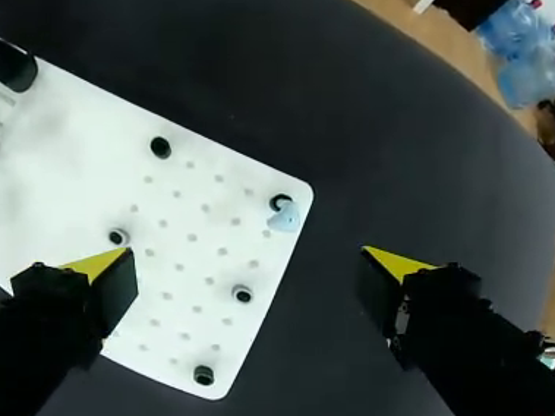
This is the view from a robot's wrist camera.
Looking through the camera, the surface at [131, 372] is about 17 centimeters away.
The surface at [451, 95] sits 25 centimeters from the camera.
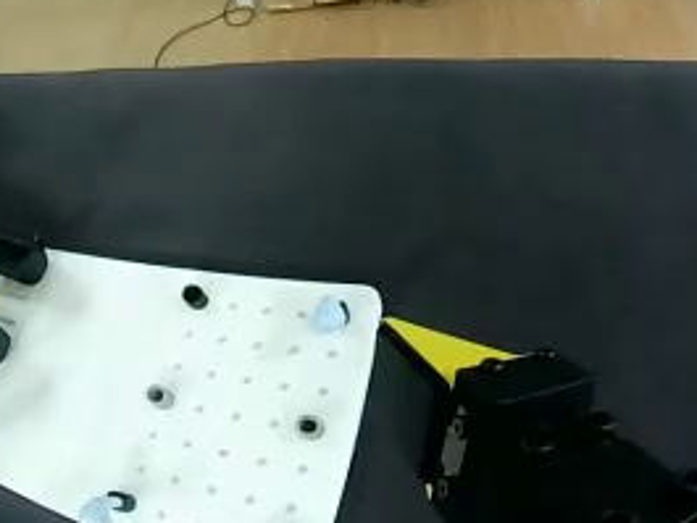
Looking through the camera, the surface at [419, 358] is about 10 centimeters away.
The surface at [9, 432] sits 27 centimeters from the camera.
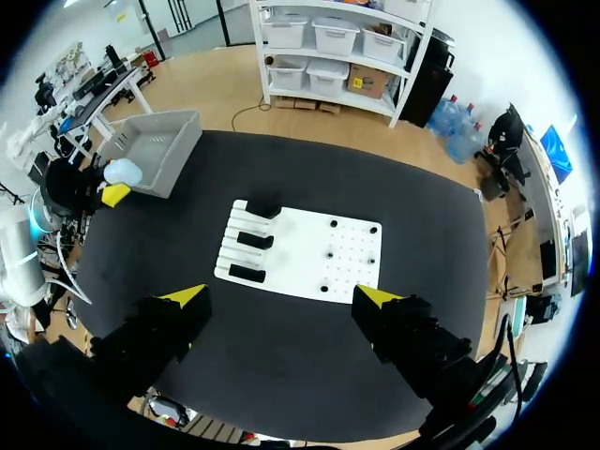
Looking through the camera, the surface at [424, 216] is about 37 centimeters away.
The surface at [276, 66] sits 122 centimeters from the camera.
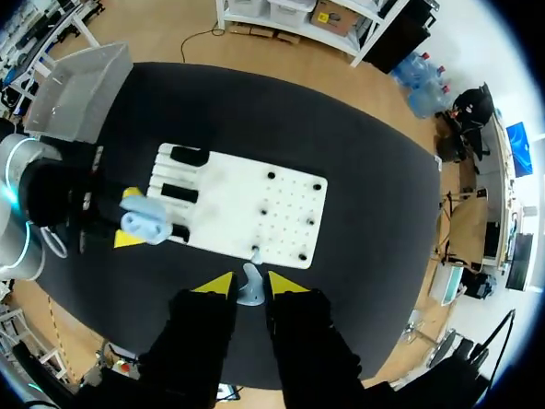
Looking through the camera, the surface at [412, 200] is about 37 centimeters away.
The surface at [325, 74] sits 118 centimeters from the camera.
